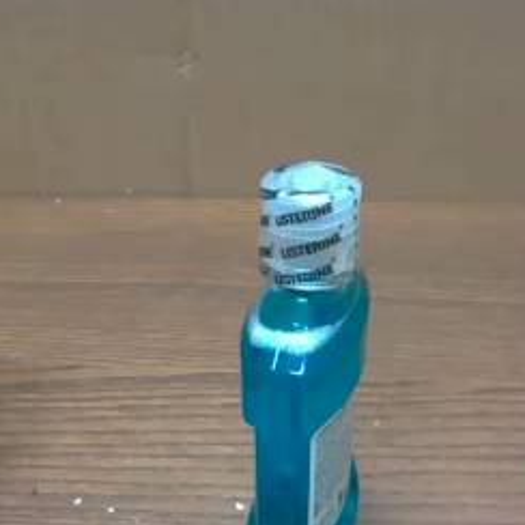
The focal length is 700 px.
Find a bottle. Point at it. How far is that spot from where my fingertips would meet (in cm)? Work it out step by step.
Where the fingertips would meet: at (196, 482), depth ≈ 9.5 cm
Bottle: at (302, 422), depth ≈ 21.3 cm
Forward = object depth − fingertip depth = 21.3 − 9.5 = 11.8 cm
Right of the fingertips ≈ 3.2 cm
Down from the fingertips ≈ 2.6 cm
Straight-line distance = √(forward² + right² + down²) = √(11.8² + 3.2² + 2.6²) = 12.5 cm
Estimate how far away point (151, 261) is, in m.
0.536
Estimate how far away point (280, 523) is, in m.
0.236
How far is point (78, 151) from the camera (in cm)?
63.5
